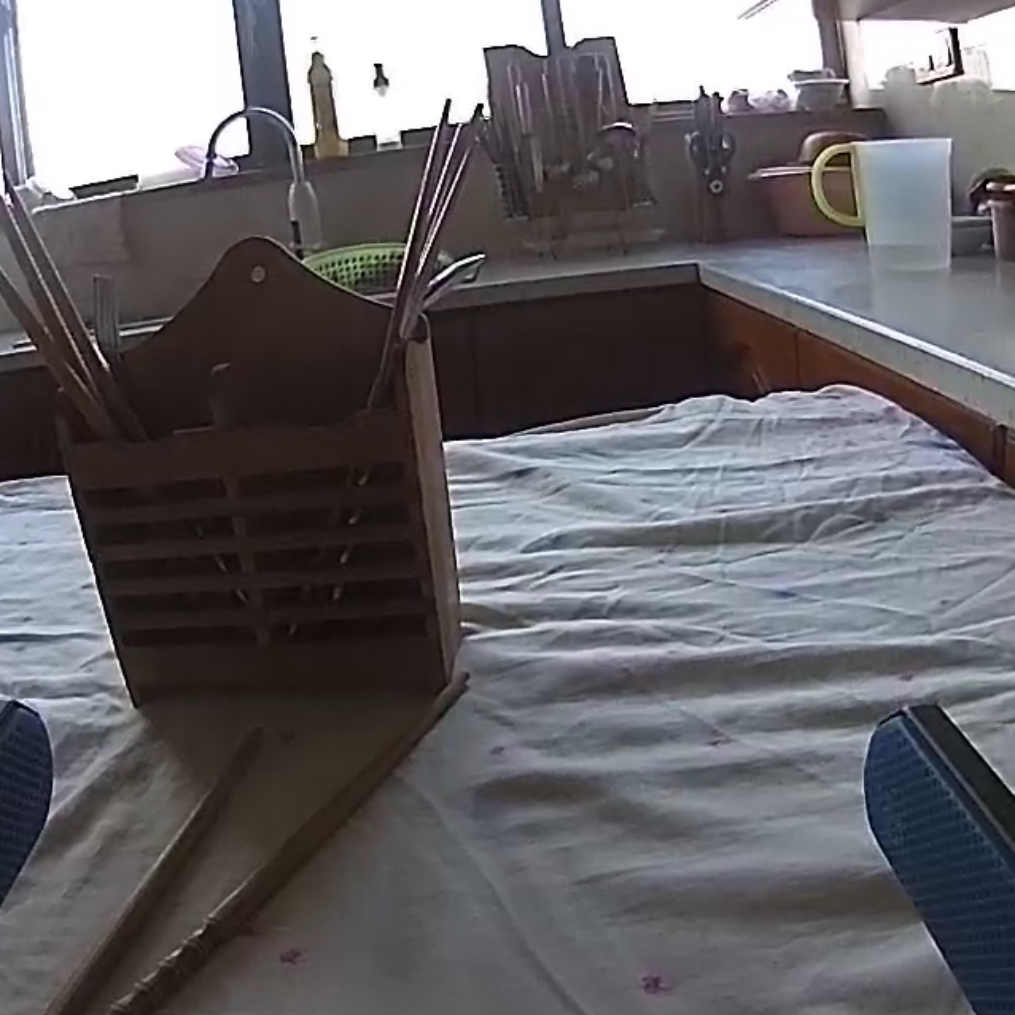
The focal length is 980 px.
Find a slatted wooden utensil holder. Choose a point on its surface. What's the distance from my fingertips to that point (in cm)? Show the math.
Where the fingertips would meet: pixel (458, 692), depth ≈ 12.9 cm
Slatted wooden utensil holder: pixel (268, 548), depth ≈ 37.7 cm
Ahead = object depth − fingertip depth = 37.7 − 12.9 = 24.8 cm
Right of the fingertips ≈ -7.2 cm
Down from the fingertips ≈ 1.3 cm
Straight-line distance = √(ahead² + right² + down²) = √(24.8² + (-7.2)² + 1.3²) = 25.9 cm
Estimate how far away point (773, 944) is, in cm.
21.7
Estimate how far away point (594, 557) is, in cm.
50.0
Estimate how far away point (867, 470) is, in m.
0.566
